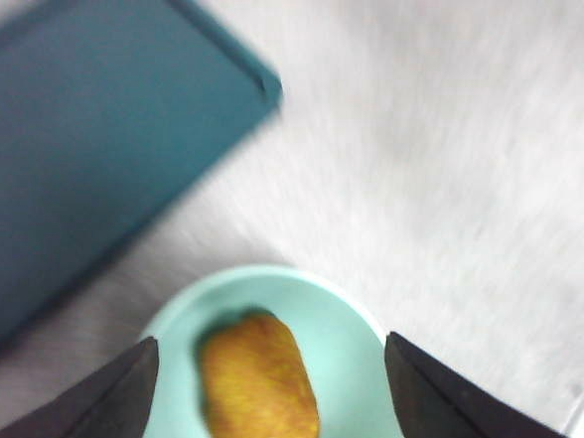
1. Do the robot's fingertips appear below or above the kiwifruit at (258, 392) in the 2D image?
Above.
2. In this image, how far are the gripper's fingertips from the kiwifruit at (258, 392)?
3.4 inches.
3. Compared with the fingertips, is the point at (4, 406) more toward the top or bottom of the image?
Bottom.
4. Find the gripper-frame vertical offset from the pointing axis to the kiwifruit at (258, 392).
Down: 2.5 inches.
